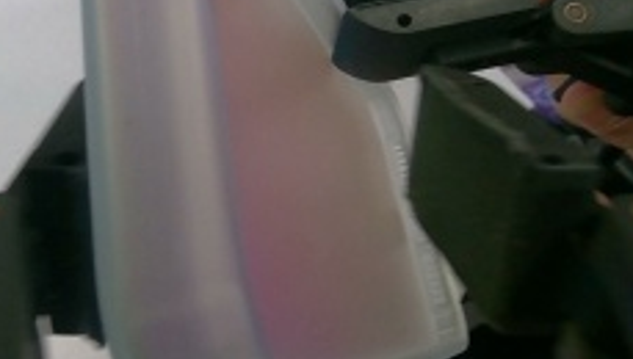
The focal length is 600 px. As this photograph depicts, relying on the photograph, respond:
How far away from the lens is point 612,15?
0.133 metres

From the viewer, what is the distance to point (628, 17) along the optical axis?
0.133m

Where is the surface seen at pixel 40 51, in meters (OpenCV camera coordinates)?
(-0.126, -0.059, 0.257)

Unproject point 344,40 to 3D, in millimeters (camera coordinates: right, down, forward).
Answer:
(6, -31, 132)

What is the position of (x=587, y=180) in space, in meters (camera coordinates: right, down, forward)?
(0.035, 0.000, 0.084)

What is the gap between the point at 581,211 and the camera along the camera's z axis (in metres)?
0.086

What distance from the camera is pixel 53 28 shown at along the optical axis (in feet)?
0.875

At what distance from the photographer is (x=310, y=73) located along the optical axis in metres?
0.137

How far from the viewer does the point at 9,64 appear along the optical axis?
24.4 cm

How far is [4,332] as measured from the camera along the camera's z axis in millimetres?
57

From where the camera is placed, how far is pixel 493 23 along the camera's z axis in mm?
132

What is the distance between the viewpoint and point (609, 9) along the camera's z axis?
134mm
